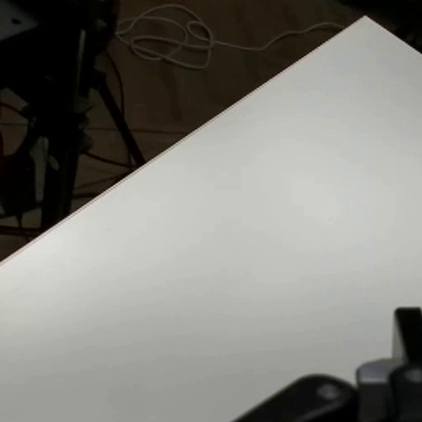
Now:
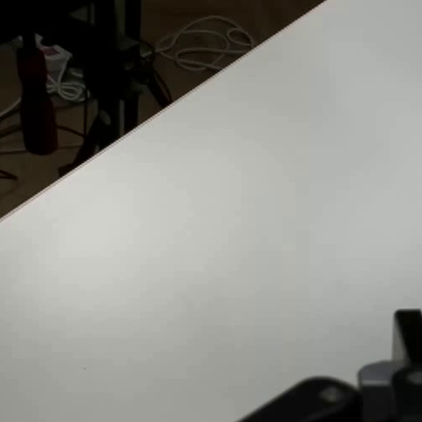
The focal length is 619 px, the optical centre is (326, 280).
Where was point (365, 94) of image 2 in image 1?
[298, 183]
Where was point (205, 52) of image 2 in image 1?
[163, 42]
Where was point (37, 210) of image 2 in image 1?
out of view
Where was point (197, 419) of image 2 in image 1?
out of view
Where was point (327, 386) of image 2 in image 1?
on the gripper
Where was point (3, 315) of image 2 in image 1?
out of view
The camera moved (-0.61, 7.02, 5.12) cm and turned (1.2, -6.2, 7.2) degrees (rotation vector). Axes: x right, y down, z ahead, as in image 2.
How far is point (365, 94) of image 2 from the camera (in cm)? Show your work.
Same point in image 1: (298, 183)
Lens distortion: small
With the camera's turn undone = (298, 183) rotated by (-1.2, 6.2, -7.2) degrees = (354, 196)
Parallax in y = 196 - 94 = 102 px
Pixels from centre = 196 - 280 = -84 px
Depth = (focal length · move down - pixels from centre · move ahead) / parallax = (619 · 7.02 - (-84) · 5.12) / 102 = (4345.38 - (-430.08)) / 102 = 4775.46 / 102 = 46.8 cm
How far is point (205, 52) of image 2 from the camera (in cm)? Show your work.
Same point in image 1: (163, 42)
Lens distortion: small
With the camera's turn undone = (163, 42) rotated by (-1.2, 6.2, -7.2) degrees = (207, 80)
Parallax in y = 80 - 52 = 28 px
Pixels from centre = 80 - 280 = -200 px
Depth = (focal length · move down - pixels from centre · move ahead) / parallax = (619 · 7.02 - (-200) · 5.12) / 28 = (4345.38 - (-1024)) / 28 = 5369.38 / 28 = 191.8 cm
